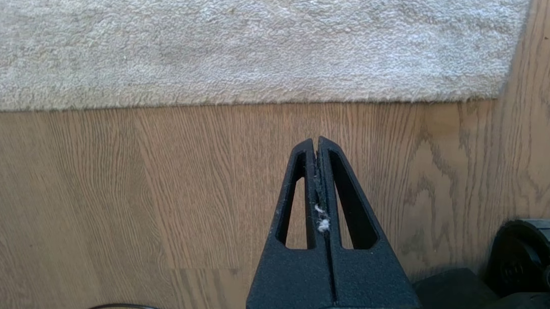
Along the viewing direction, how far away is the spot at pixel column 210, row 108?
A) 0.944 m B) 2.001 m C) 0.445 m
C
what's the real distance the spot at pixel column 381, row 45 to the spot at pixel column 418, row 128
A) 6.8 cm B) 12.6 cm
B
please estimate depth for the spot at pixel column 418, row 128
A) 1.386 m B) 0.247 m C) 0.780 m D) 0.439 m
D
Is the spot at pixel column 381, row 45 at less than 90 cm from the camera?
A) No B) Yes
B
